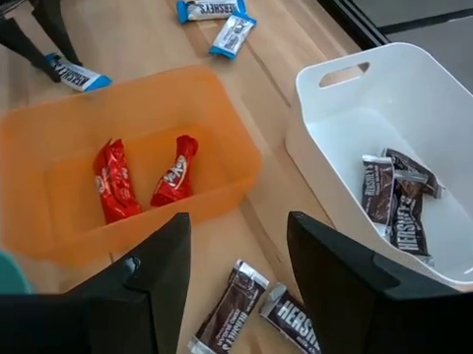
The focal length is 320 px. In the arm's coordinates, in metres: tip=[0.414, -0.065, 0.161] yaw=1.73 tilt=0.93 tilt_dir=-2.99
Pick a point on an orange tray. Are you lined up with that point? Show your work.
Orange tray: at (163, 106)
Spot straight below the gripper: (230, 310)
Error right in the picture ≈ -0.063 m
Error up in the picture ≈ 0.178 m
Picture right, in the arm's axes = (cos(yaw), sin(yaw)) = (cos(1.73), sin(1.73)) = (-0.159, 0.987)
Picture up, in the arm's axes = (-sin(yaw), cos(yaw)) = (-0.987, -0.159)
Move = error right · picture right + error up · picture up = -0.063 · (-0.159, 0.987) + 0.178 · (-0.987, -0.159) = (-0.166, -0.090) m
New position = tip + move = (0.414, -0.065) + (-0.166, -0.090) = (0.248, -0.155) m
Distance to move = √((-0.166)² + (-0.090)²) = 0.189 m
Lined up (within 0.02 m)? 0.189 ≥ 0.02, so no
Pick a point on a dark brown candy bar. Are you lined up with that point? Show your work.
Dark brown candy bar: at (213, 340)
Spot straight below the gripper: (230, 310)
Error right in the picture ≈ -0.013 m
Error up in the picture ≈ -0.020 m
Picture right, in the arm's axes = (cos(yaw), sin(yaw)) = (cos(1.73), sin(1.73)) = (-0.159, 0.987)
Picture up, in the arm's axes = (-sin(yaw), cos(yaw)) = (-0.987, -0.159)
Move = error right · picture right + error up · picture up = -0.013 · (-0.159, 0.987) + (-0.020) · (-0.987, -0.159) = (0.022, -0.010) m
New position = tip + move = (0.414, -0.065) + (0.022, -0.010) = (0.436, -0.075) m
Distance to move = √(0.022² + (-0.010)²) = 0.024 m
Lined up (within 0.02 m)? 0.024 ≥ 0.02, so no
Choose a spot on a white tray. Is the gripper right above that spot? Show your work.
White tray: at (403, 108)
Spot straight below the gripper: (230, 310)
Error right in the picture ≈ 0.181 m
Error up in the picture ≈ 0.191 m
Picture right, in the arm's axes = (cos(yaw), sin(yaw)) = (cos(1.73), sin(1.73)) = (-0.159, 0.987)
Picture up, in the arm's axes = (-sin(yaw), cos(yaw)) = (-0.987, -0.159)
Move = error right · picture right + error up · picture up = 0.181 · (-0.159, 0.987) + 0.191 · (-0.987, -0.159) = (-0.217, 0.148) m
New position = tip + move = (0.414, -0.065) + (-0.217, 0.148) = (0.197, 0.083) m
Distance to move = √((-0.217)² + 0.148²) = 0.263 m
Lined up (within 0.02 m)? 0.263 ≥ 0.02, so no
